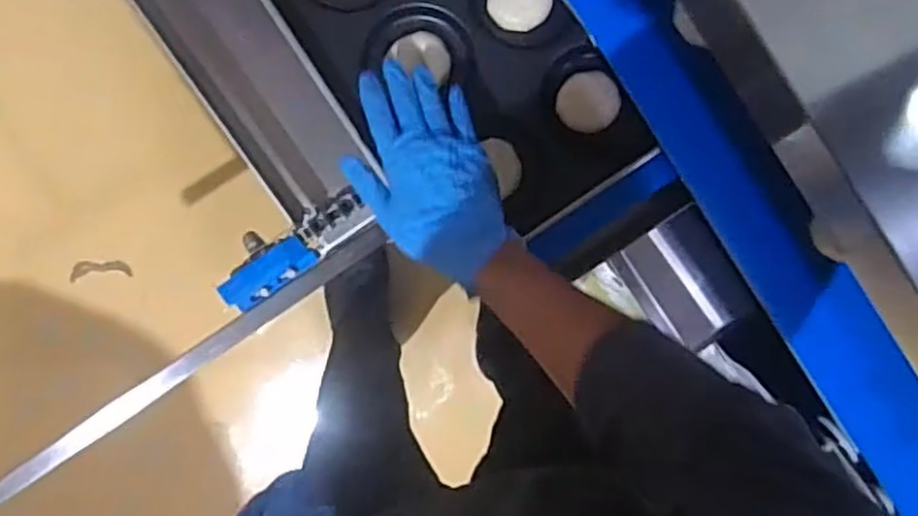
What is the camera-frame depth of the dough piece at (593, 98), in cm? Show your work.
Edge pixels: (554, 103), (622, 103)
Real size across the view ~ 6.1 cm
Size in pixels = 622 - 554 = 68 px
Focal length ~ 730 px
Distance from the camera = focal length * real size / size in pixels = 730 * 6.1 / 68 = 65.5 cm
